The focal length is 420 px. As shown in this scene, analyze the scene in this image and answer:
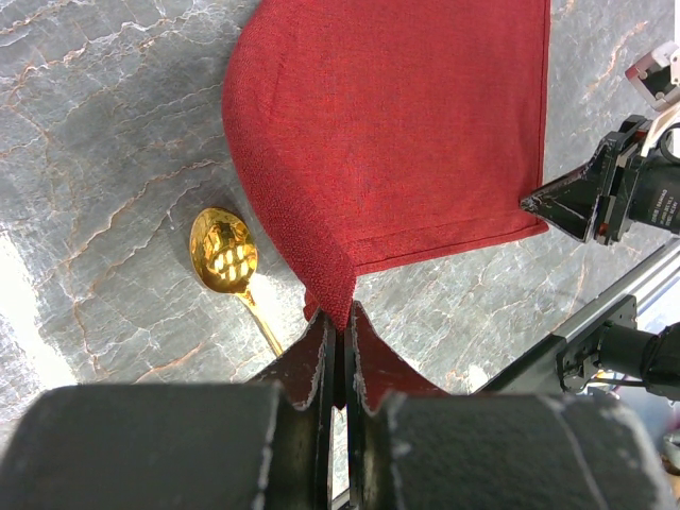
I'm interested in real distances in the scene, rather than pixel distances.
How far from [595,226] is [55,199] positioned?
0.411m

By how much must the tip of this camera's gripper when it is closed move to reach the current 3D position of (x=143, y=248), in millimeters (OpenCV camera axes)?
(-120, -24, 101)

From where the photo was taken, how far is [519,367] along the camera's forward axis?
1.601ft

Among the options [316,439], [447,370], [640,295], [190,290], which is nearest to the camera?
[316,439]

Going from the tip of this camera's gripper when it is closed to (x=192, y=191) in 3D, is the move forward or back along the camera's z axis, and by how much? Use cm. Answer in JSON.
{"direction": "forward", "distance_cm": 11.2}

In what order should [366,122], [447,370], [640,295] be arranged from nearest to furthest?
[366,122] < [447,370] < [640,295]

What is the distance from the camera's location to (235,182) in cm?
27.6

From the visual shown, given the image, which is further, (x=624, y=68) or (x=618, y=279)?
(x=618, y=279)

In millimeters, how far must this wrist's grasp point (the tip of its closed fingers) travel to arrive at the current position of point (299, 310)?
171

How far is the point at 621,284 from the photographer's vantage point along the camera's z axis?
605mm

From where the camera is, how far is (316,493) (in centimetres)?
6.8

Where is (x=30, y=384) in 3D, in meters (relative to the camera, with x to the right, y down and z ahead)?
(-0.175, 0.071, 0.228)

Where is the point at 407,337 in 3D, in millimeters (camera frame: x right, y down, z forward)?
(56, 74, 381)

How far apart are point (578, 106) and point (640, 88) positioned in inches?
7.57

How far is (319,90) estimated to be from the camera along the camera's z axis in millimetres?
296

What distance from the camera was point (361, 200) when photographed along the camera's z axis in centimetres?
32.8

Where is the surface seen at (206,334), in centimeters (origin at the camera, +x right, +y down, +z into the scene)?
(-9.3, 5.2, 27.9)

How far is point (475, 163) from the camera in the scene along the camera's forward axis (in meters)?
0.394

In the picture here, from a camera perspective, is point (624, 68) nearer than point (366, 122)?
No

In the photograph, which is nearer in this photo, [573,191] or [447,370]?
[573,191]

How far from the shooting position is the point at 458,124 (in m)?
0.377

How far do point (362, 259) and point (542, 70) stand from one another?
29.4 cm

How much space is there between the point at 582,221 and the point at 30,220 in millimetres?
423

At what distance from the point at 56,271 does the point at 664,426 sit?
2.874 feet

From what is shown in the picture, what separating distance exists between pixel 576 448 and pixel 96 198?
0.261 m

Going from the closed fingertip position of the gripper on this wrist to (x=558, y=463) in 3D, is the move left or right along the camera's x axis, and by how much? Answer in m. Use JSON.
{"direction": "right", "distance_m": 0.017}

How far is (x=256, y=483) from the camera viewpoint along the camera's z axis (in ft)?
0.105
